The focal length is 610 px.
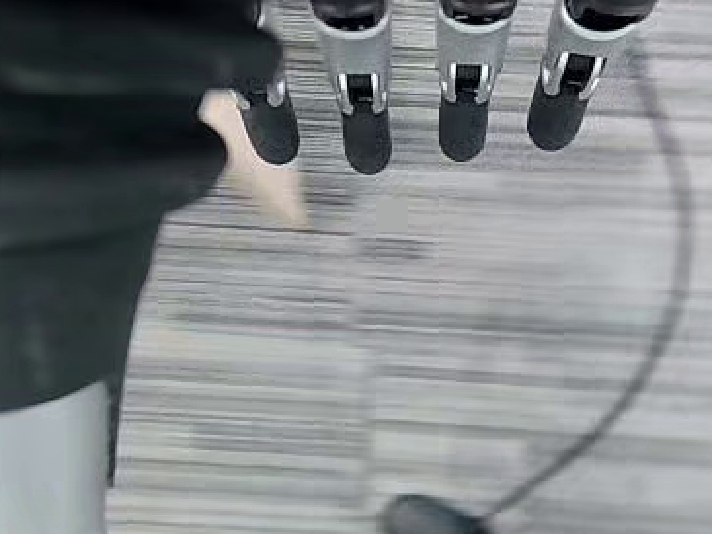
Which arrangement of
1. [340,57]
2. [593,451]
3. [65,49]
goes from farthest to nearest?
[593,451] → [340,57] → [65,49]

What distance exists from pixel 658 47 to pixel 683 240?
18.4cm

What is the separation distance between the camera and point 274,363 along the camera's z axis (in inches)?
23.21

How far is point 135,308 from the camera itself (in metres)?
0.07

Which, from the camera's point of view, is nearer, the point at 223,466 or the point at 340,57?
the point at 340,57

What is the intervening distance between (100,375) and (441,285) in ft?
1.73

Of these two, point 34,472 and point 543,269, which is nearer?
point 34,472

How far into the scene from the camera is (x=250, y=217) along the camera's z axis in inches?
23.93

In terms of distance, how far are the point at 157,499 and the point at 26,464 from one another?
571 mm

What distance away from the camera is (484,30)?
138 millimetres

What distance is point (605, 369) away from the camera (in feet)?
1.87

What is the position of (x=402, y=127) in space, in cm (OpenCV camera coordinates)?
(4.5, -13.6, 60.9)

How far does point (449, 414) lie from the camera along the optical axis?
57.4cm

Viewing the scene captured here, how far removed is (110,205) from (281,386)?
0.54 m

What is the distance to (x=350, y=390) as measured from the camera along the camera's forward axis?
0.58m

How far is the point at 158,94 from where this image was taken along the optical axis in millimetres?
61

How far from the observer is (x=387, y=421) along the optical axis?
577 mm

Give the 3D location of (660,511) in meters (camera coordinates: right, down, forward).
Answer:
(0.274, 0.221, 0.556)

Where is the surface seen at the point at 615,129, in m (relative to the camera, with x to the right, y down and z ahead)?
(0.243, -0.129, 0.593)

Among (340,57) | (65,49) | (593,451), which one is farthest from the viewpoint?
(593,451)

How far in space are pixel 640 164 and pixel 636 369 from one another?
0.19m

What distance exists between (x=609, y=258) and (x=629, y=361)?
9.7cm

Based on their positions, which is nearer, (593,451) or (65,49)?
(65,49)
